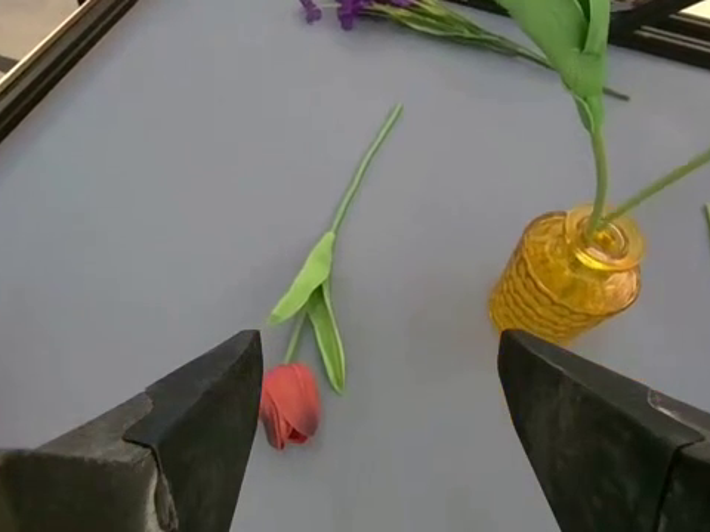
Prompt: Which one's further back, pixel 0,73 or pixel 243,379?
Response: Pixel 0,73 is further.

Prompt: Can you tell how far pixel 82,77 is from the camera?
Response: Estimated at 41.9 centimetres.

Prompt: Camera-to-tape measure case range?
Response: I can't find the tape measure case in this picture.

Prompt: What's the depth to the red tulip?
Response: Around 26.5 centimetres.

